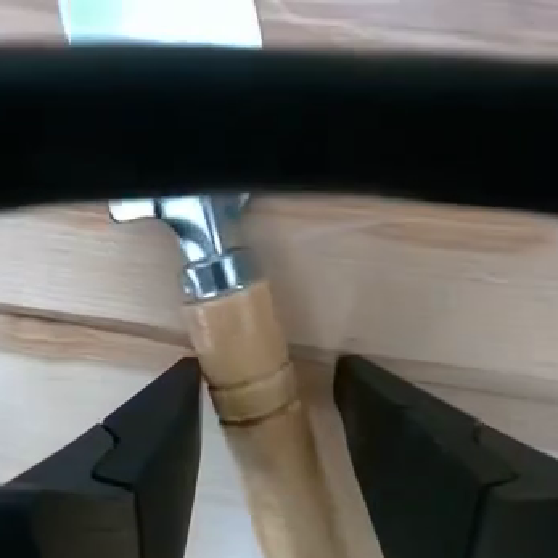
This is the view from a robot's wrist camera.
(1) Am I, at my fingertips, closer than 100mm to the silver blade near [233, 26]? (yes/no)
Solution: yes
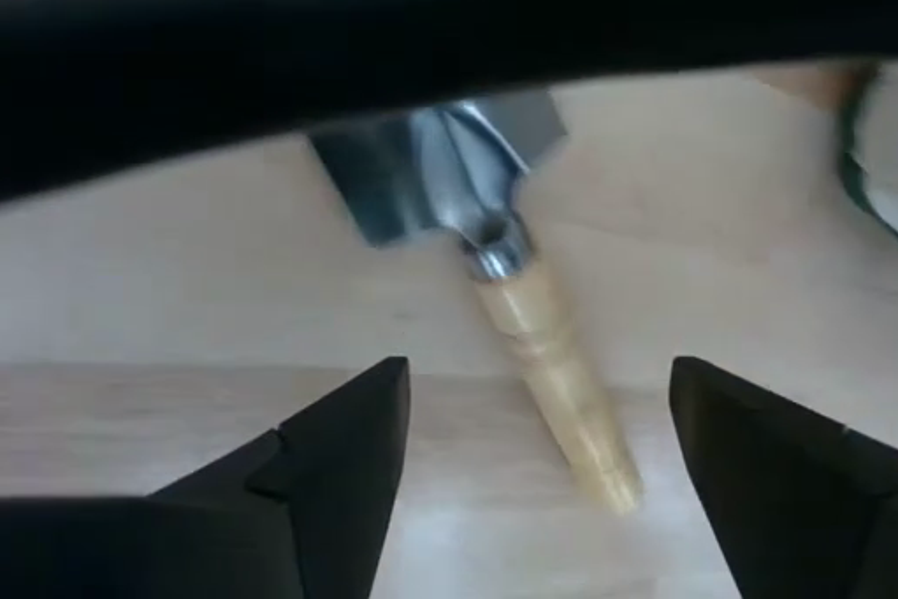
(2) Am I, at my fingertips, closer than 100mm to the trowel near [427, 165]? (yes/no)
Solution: yes
